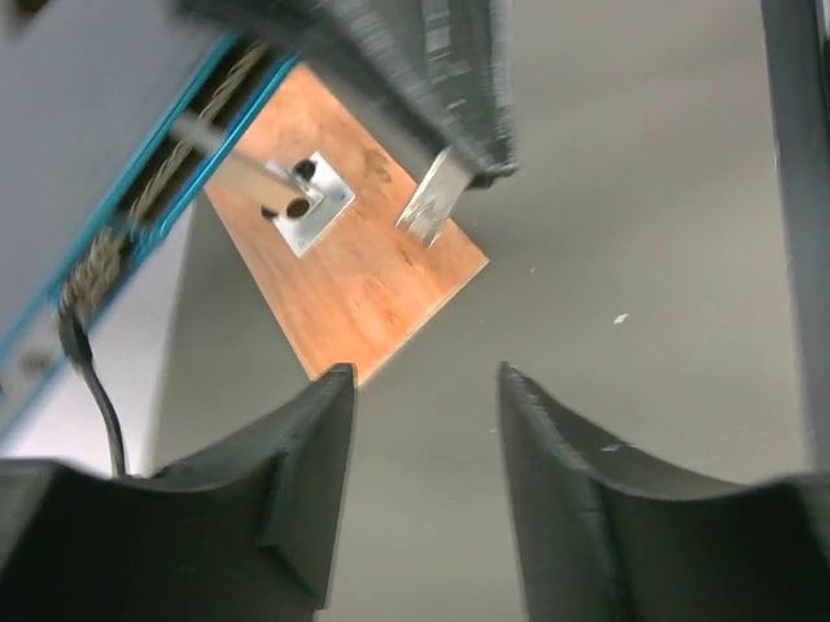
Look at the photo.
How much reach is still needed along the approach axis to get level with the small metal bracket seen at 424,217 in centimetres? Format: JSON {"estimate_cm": 4.8}
